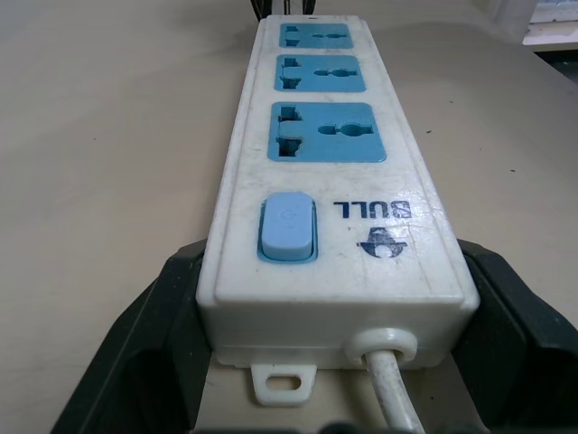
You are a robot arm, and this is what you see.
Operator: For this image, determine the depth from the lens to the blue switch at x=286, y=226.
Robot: 7.5cm
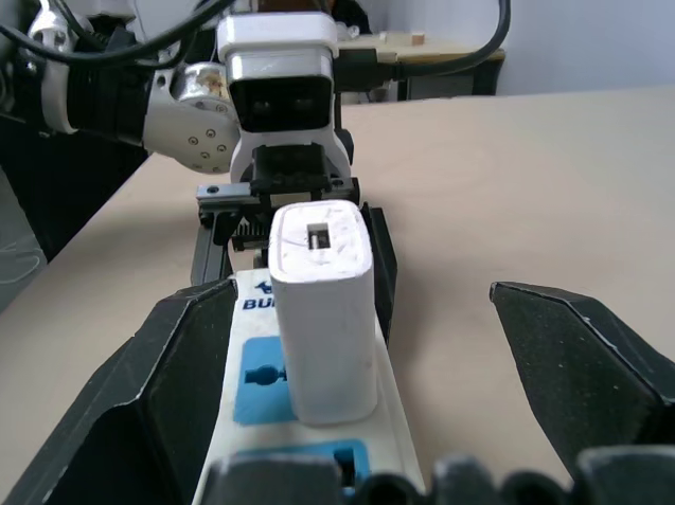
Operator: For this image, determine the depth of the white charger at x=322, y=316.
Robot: 10.3cm
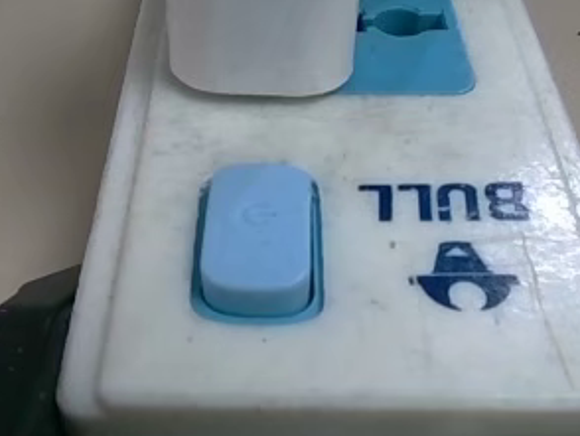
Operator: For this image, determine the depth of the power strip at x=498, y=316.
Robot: 7.5cm
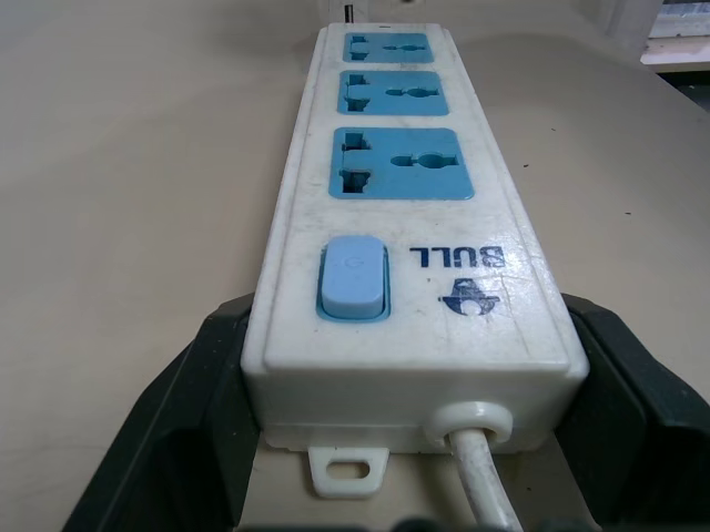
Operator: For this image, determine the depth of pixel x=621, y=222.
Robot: 14.1cm
